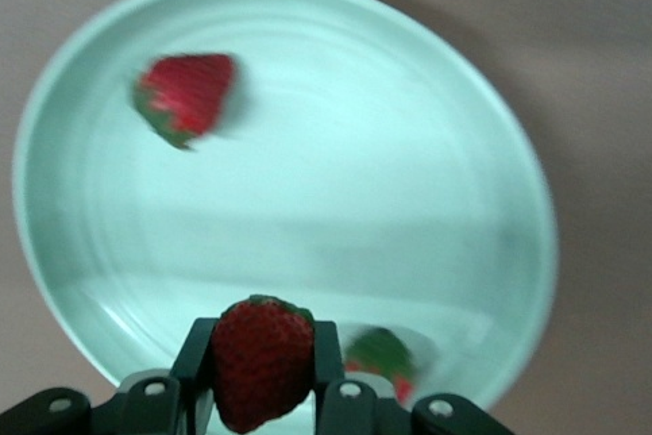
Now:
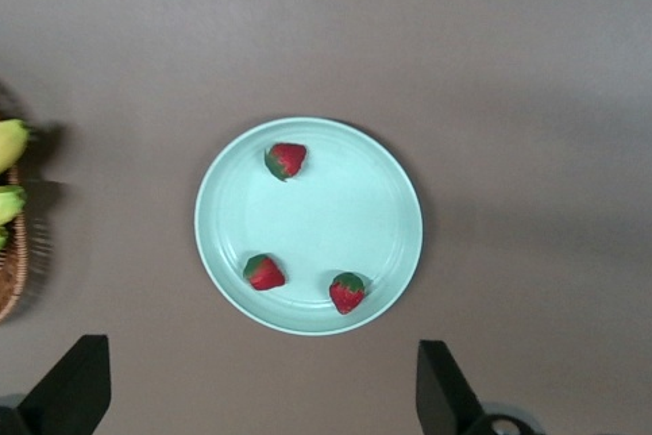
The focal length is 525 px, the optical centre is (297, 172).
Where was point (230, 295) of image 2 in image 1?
hidden
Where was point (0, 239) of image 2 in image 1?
out of view
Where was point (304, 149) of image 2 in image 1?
[227, 64]
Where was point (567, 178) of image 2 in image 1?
out of view
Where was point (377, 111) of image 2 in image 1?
out of view
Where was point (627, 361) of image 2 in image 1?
out of view
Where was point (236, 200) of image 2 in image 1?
[115, 198]
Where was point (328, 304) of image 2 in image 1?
hidden
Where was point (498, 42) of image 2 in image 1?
out of view
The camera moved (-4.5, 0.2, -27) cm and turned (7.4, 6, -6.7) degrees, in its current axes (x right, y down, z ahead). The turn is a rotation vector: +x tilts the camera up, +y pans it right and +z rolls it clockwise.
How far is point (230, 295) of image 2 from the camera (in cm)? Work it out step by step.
Same point in image 1: hidden, so can't triangulate
Estimated depth ≈ 47.9 cm
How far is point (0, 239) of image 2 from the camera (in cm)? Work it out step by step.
Same point in image 1: out of view, so can't triangulate
Estimated depth ≈ 48.2 cm
